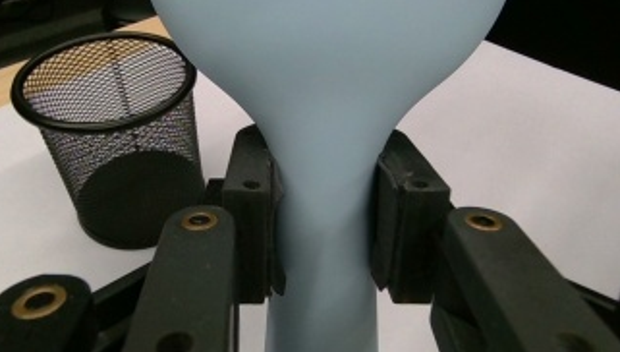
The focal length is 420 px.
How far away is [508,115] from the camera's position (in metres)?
0.379

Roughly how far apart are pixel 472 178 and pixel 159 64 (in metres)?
0.234

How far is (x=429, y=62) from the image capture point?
0.077 meters

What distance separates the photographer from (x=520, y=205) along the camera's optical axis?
304 mm

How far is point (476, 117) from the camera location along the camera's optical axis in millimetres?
373

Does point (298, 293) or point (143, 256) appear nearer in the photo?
point (298, 293)

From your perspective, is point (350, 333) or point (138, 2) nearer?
point (350, 333)

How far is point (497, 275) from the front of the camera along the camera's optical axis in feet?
0.206

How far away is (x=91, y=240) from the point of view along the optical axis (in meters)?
0.255

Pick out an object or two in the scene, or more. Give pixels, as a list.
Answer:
- mesh cup [116, 138]

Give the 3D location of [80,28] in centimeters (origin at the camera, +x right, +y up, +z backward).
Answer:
(-94.3, 60.6, -164.4)

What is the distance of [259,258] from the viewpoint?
0.080m

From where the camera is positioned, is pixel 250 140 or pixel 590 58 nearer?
pixel 250 140

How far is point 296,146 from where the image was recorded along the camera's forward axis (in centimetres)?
8.7

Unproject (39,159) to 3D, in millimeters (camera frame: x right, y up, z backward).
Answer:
(-199, 12, -297)

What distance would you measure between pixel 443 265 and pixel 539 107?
0.369 meters

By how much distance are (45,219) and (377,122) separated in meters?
0.258

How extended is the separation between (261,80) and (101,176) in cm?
16.2
